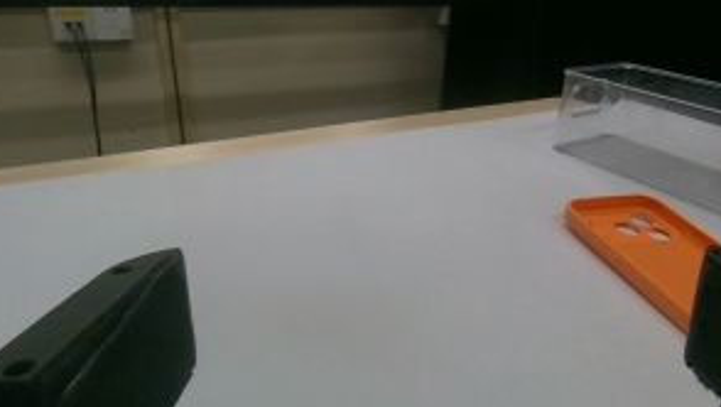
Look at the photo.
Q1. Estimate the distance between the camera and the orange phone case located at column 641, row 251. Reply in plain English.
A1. Estimated at 32.5 centimetres.

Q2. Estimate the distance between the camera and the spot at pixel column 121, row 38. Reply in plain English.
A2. Estimated at 135.7 centimetres.

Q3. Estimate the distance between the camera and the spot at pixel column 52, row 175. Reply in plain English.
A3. Estimated at 45.2 centimetres.

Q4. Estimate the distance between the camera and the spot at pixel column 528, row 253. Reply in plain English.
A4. Estimated at 32.3 centimetres.

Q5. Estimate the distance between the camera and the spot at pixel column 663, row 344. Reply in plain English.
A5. Estimated at 24.9 centimetres.

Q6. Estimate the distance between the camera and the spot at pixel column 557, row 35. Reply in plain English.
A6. Estimated at 147.9 centimetres.

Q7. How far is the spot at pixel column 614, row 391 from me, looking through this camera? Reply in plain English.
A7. Roughly 22.1 centimetres from the viewpoint.

